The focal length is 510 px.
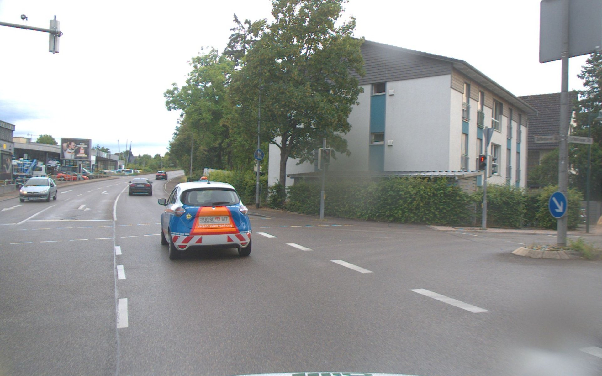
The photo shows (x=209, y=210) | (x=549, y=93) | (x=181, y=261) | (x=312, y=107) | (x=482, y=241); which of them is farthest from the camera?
(x=549, y=93)

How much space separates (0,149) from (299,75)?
43.4 m

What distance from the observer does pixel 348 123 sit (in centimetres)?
3165

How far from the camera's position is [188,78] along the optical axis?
197 feet

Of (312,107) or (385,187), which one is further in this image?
(312,107)

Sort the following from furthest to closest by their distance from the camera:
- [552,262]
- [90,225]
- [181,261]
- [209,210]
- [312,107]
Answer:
[312,107], [90,225], [209,210], [552,262], [181,261]

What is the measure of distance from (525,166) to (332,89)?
20.2 meters

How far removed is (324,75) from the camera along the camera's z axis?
27.1m

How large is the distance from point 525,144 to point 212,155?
1427 inches

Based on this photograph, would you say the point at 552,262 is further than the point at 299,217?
No

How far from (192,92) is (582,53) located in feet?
155

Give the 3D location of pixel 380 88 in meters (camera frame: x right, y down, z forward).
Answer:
(4.91, -6.05, 33.23)

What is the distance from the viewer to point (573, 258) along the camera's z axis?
36.3 feet

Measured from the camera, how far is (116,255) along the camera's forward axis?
36.5 feet

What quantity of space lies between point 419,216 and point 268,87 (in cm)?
1218

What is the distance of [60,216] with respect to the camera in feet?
73.7

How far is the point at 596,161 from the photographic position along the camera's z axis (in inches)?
1608

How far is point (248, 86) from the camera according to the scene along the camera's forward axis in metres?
25.9

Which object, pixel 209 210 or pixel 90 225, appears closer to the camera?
pixel 209 210

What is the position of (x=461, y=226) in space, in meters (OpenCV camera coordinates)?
(6.88, 1.74, 22.42)

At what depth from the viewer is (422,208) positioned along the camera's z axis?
2279 cm

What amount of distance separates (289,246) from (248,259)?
2601 mm

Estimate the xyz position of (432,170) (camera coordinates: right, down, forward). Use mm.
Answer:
(7085, -758, 28316)
